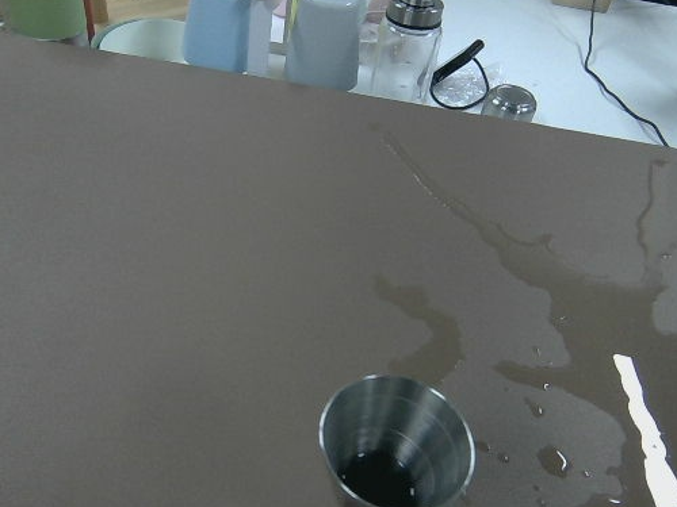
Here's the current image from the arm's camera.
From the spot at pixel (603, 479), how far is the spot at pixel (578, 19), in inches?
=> About 36 in
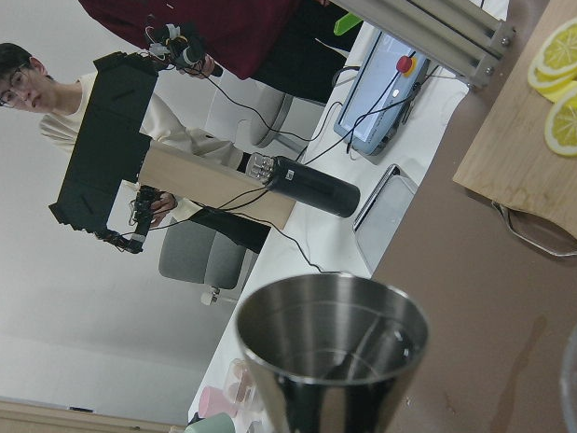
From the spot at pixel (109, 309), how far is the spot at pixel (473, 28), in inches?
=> About 97 in
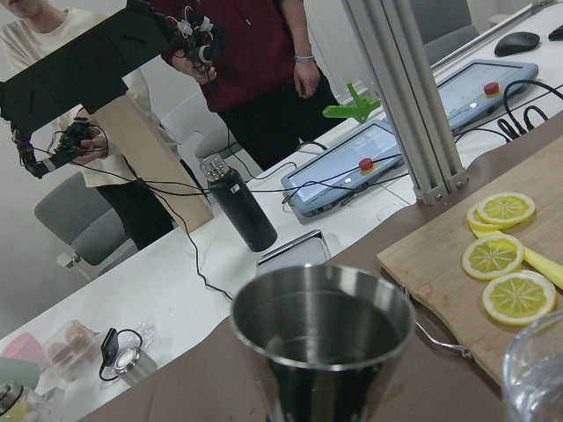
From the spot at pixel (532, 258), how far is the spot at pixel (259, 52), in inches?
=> About 46 in
